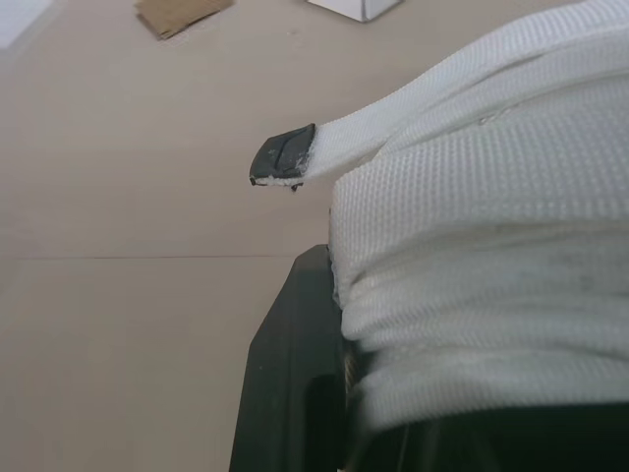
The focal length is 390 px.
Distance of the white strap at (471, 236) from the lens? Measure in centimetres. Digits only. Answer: 5.5
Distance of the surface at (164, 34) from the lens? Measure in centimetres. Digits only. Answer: 33.4
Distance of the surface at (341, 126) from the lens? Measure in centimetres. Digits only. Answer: 8.6
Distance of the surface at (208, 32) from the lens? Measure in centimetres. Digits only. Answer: 32.7
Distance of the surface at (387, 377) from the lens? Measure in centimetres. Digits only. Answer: 5.8
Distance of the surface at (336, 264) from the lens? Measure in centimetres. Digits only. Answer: 6.7
